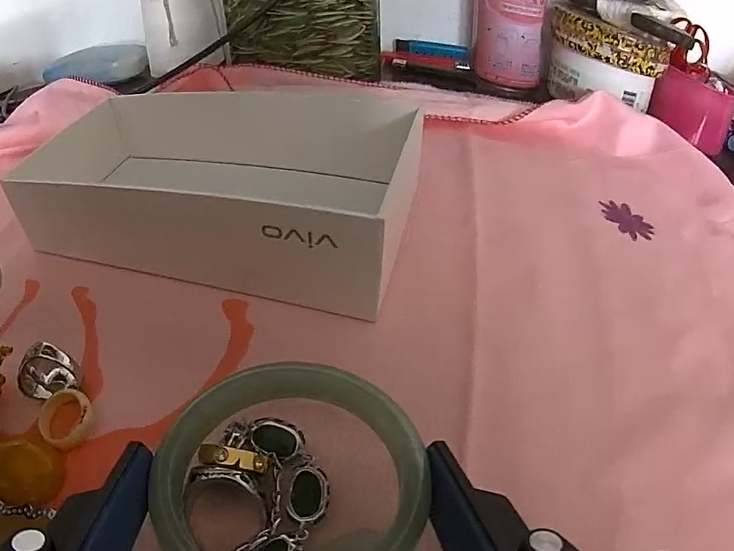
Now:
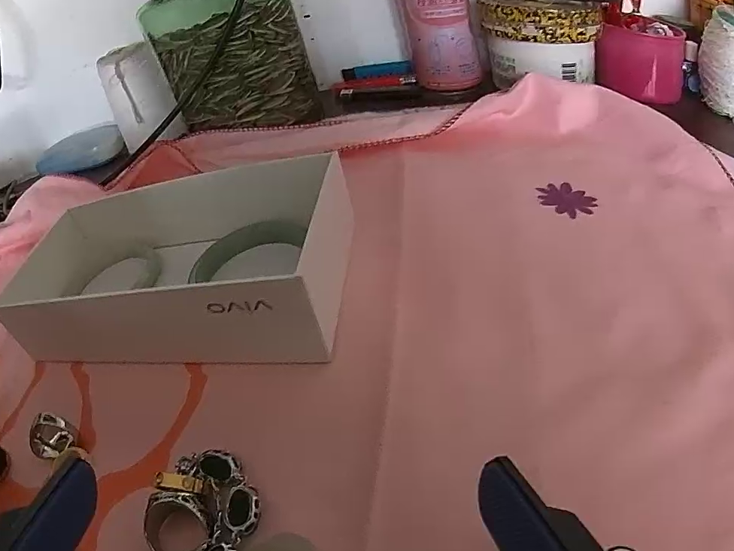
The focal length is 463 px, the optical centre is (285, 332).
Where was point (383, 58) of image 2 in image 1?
[441, 38]
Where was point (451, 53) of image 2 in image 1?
[517, 50]
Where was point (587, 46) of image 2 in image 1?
[650, 81]
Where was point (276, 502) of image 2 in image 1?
[345, 489]
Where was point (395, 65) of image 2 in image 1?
[452, 49]
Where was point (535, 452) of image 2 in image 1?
[611, 464]
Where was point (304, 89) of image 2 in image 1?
[369, 46]
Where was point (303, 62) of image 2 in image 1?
[373, 18]
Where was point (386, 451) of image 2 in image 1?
[471, 443]
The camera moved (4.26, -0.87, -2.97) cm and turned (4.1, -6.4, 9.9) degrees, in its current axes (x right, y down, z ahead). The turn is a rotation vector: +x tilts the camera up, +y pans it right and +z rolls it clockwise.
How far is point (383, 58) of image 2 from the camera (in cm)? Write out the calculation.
In image 1: (441, 38)
Lens distortion: too large to triangulate
Depth ≈ 38.8 cm
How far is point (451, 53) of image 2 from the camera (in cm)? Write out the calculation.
In image 1: (517, 50)
Lens distortion: too large to triangulate
Depth ≈ 31.5 cm
